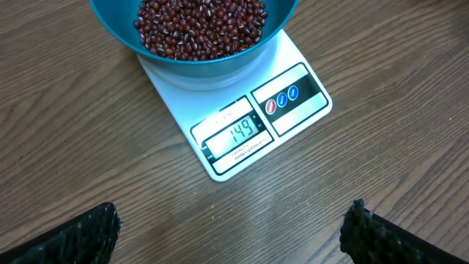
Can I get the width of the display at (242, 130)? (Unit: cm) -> 2.1 centimetres
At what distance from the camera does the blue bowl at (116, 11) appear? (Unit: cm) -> 20.1 centimetres
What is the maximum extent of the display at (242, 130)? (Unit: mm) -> 51 millimetres
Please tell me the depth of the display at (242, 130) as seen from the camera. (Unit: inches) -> 9.5 inches
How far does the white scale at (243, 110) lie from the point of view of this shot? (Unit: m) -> 0.244 metres
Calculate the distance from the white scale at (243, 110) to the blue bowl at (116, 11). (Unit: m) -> 0.143 metres
